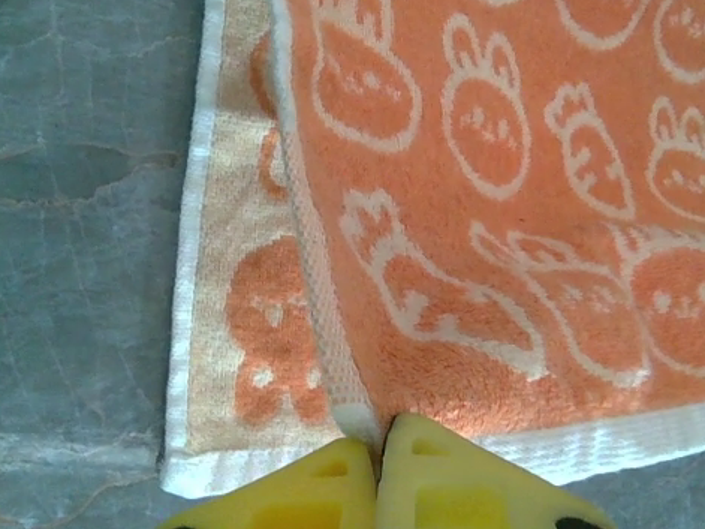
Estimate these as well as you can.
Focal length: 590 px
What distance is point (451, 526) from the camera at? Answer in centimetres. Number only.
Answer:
7.2
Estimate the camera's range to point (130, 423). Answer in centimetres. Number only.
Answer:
18.9
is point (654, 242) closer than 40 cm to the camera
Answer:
Yes
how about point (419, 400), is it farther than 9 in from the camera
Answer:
No
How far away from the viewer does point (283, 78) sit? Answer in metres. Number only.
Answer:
0.150
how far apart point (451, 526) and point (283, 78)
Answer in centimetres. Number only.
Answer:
11.5
